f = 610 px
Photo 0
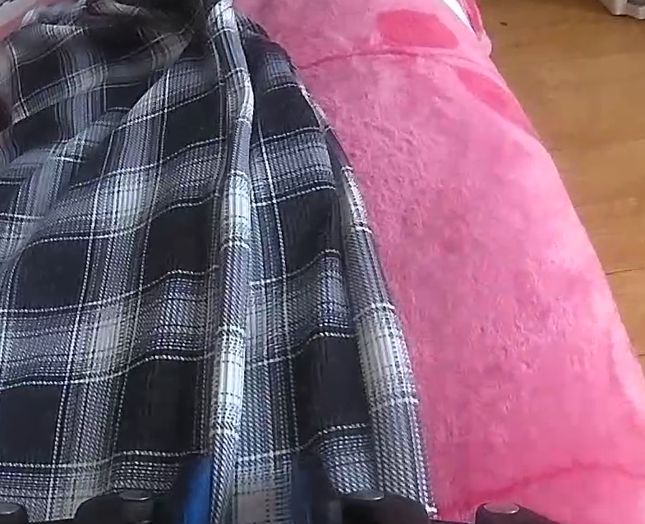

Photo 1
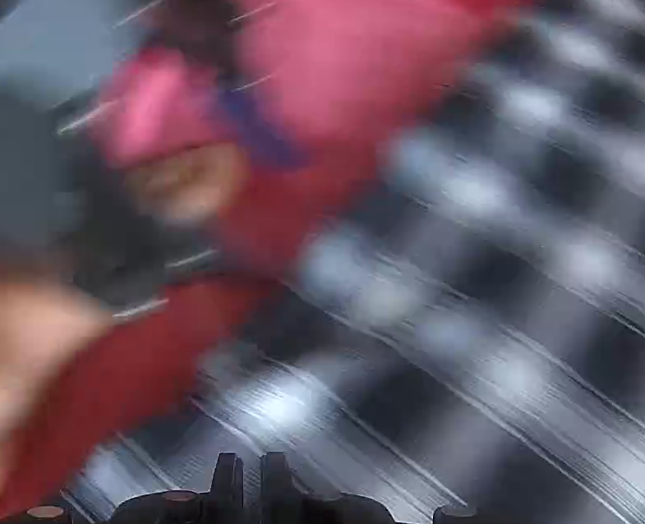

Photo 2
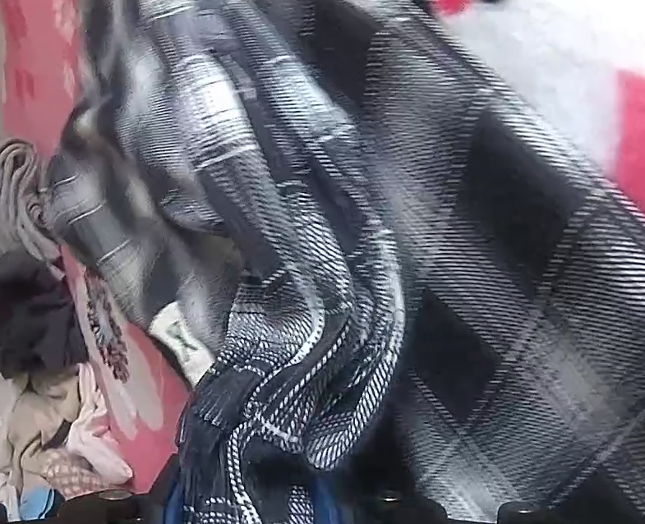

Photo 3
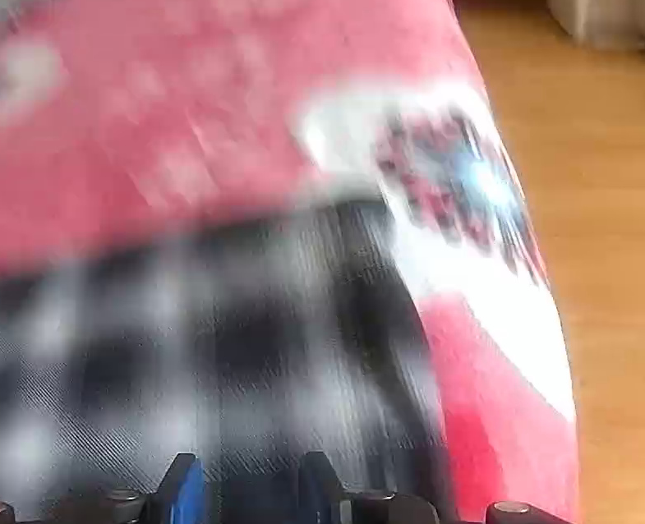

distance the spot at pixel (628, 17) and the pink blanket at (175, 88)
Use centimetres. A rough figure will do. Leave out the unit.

137

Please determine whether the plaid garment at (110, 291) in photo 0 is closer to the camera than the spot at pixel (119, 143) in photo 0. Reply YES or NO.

YES

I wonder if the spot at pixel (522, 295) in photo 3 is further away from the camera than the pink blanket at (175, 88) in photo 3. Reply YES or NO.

NO

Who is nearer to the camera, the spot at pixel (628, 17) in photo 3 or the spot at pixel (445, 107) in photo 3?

spot at pixel (445, 107) in photo 3

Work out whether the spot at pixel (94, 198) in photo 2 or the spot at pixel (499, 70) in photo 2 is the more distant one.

spot at pixel (94, 198) in photo 2

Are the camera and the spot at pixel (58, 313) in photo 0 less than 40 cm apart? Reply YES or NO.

YES

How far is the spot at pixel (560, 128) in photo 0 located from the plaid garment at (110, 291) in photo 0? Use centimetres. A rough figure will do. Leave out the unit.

92

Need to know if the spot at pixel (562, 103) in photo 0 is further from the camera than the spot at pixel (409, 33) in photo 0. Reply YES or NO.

YES

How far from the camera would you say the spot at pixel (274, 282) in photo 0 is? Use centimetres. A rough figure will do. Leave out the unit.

21

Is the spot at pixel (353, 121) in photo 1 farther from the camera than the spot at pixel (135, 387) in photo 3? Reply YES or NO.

YES

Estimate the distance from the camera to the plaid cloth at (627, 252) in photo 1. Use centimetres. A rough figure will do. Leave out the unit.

24

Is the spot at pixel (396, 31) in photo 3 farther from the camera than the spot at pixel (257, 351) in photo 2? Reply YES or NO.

YES

